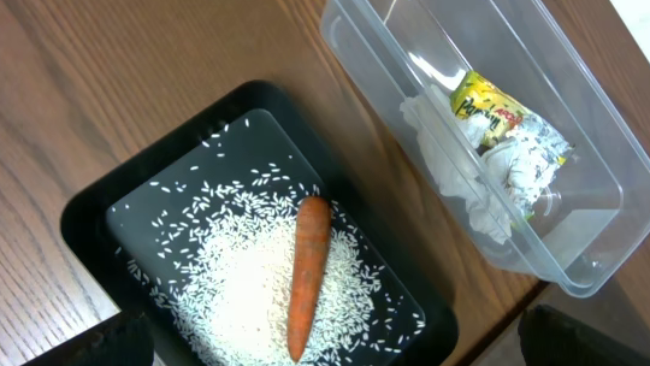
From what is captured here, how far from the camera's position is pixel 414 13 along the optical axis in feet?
1.265

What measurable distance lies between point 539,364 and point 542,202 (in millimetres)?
346

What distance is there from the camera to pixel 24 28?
0.310 metres

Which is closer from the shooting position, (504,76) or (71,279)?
(71,279)

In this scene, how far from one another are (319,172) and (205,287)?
5.19 inches

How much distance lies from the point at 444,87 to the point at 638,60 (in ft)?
0.885

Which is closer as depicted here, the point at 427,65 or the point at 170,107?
the point at 170,107

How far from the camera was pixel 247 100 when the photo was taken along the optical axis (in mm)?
325

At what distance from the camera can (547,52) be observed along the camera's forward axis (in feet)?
1.049

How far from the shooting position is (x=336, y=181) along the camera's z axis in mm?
333

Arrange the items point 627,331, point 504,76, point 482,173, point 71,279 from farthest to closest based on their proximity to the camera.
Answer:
point 627,331, point 504,76, point 71,279, point 482,173

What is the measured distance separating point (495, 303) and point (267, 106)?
0.281m

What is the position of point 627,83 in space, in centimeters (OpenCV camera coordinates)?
(35.2, -11.6, 44.4)

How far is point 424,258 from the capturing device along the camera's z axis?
358mm

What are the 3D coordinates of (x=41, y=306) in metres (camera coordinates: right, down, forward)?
(-0.209, 0.091, 0.288)

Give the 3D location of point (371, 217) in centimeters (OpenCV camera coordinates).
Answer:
(4.0, 2.9, 33.4)

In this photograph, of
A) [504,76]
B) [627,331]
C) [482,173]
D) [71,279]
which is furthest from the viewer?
[627,331]

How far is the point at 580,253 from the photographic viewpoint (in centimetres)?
31.6

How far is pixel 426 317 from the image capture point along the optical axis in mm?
348

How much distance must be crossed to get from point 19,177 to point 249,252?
18.0cm

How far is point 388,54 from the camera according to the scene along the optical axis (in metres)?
0.277

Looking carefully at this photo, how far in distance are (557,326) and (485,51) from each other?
337mm

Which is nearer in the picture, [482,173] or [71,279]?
[482,173]
